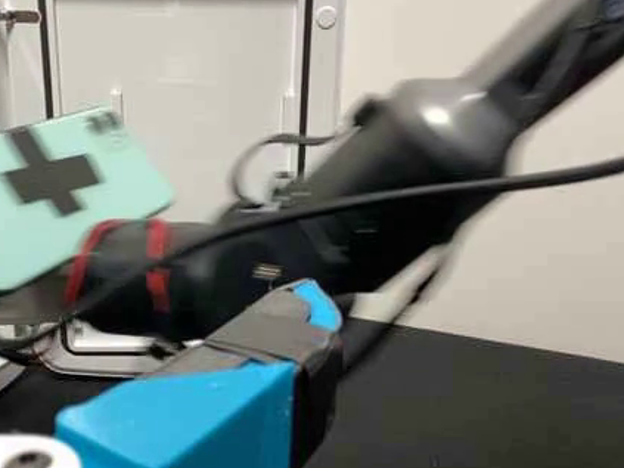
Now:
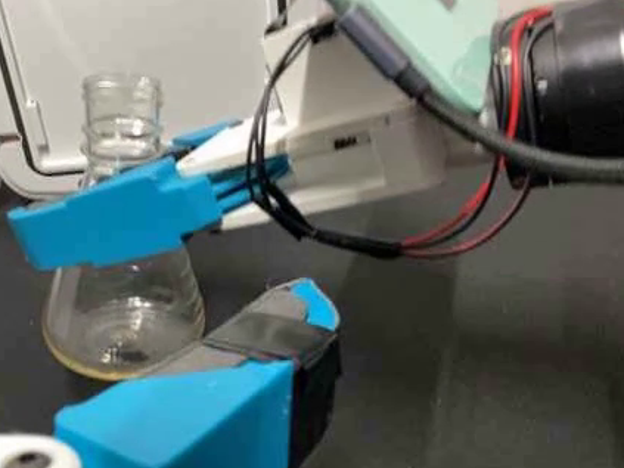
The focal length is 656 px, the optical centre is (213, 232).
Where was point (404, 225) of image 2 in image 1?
[396, 436]
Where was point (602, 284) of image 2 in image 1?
out of view
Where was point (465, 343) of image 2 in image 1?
out of view
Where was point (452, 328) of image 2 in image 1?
out of view
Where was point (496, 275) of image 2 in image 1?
out of view
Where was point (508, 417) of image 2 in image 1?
out of view
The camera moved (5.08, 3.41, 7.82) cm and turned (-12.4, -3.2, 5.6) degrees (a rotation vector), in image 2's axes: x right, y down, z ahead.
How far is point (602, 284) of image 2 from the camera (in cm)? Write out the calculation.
Match in image 1: out of view, so can't triangulate
Estimated depth: about 37.8 cm
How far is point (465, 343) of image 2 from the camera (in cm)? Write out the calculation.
Match in image 1: out of view, so can't triangulate
Estimated depth: about 34.8 cm
